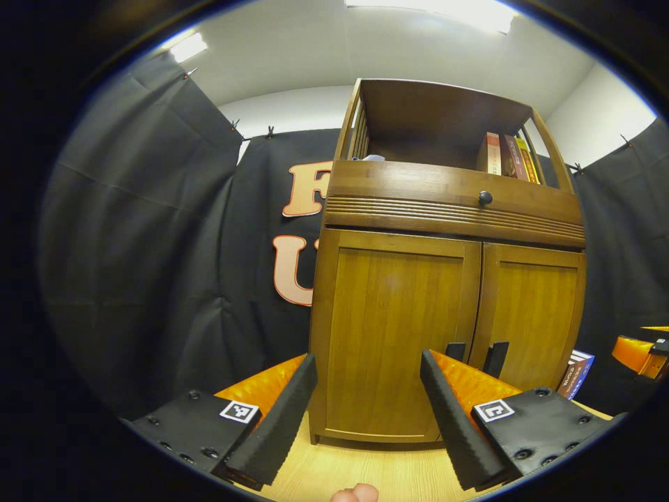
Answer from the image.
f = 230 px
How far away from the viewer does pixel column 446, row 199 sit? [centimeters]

~36.2 cm

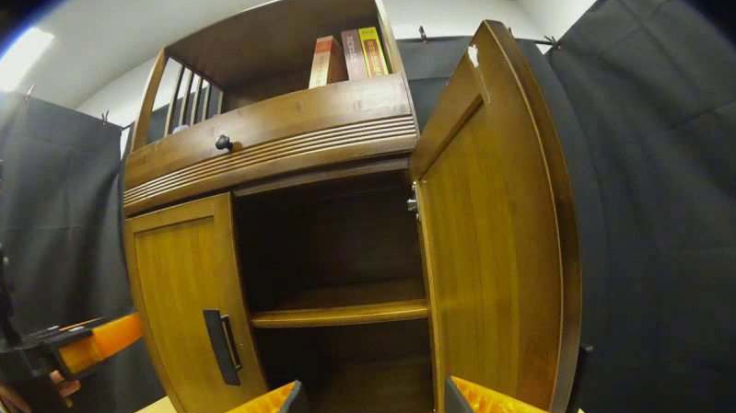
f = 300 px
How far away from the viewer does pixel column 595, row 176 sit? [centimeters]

~80.1 cm

